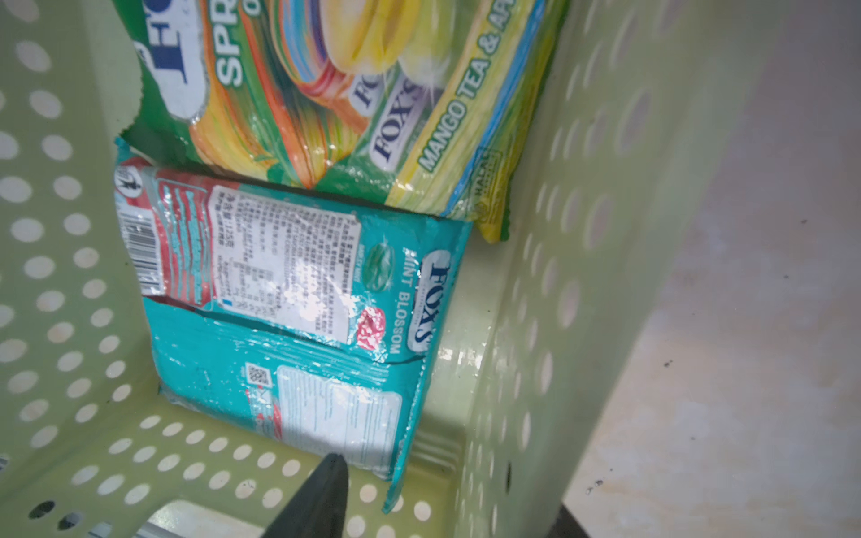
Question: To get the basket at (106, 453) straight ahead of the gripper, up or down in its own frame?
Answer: down

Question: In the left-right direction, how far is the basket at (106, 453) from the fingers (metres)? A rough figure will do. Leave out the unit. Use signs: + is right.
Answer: -0.17

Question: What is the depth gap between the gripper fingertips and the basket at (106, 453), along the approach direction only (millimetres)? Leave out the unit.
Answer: 39

